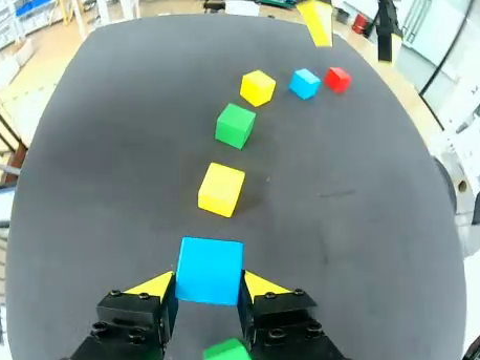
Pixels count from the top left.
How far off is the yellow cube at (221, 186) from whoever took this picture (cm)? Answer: roughly 17.4 cm
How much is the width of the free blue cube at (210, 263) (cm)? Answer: roughly 3.0 cm
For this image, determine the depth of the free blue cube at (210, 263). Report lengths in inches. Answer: roughly 4.0 in
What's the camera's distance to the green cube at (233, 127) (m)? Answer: roughly 0.205 m
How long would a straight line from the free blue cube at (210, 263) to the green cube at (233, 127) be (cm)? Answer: roughly 14.3 cm
